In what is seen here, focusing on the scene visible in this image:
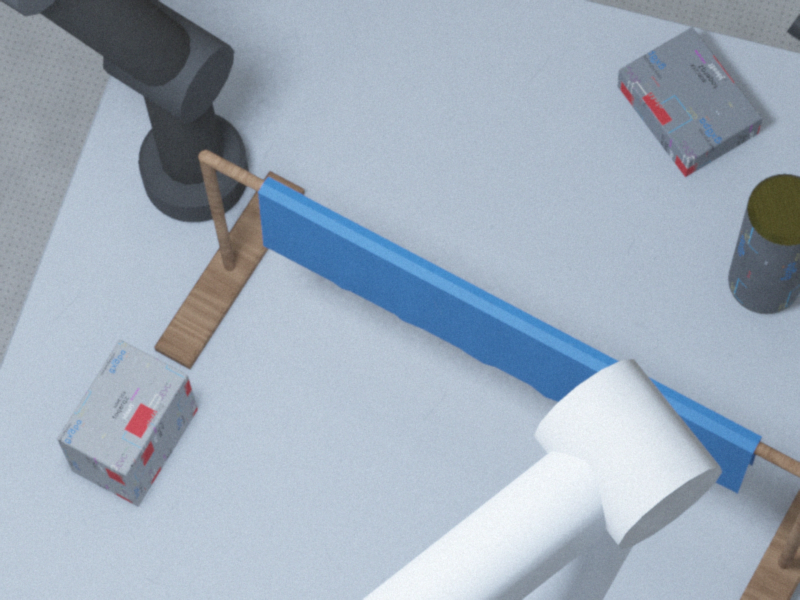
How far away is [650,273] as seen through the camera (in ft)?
5.830

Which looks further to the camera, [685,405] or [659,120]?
[659,120]

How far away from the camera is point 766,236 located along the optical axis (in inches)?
64.70

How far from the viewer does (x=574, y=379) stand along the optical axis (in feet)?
5.140

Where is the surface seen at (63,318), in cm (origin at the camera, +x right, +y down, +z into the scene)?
(-24.4, 1.3, 177.4)

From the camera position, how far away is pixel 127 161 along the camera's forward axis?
1.819 metres

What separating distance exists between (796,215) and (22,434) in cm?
56.4

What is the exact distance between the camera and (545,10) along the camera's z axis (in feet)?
6.099

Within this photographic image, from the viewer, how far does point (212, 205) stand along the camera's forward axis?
1664mm

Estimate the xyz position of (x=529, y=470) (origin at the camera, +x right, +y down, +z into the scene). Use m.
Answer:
(0.065, 0.086, 1.235)

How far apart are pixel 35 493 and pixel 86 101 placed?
1121 mm

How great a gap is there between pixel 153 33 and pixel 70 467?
34.8cm

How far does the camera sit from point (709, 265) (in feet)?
5.834

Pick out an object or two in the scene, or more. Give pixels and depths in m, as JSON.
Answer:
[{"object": "can", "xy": [768, 247], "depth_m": 1.653}]

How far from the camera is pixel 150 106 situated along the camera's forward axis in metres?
1.670

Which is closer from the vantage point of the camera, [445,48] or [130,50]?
[130,50]

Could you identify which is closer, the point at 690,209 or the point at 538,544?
the point at 538,544

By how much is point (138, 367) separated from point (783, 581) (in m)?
0.466
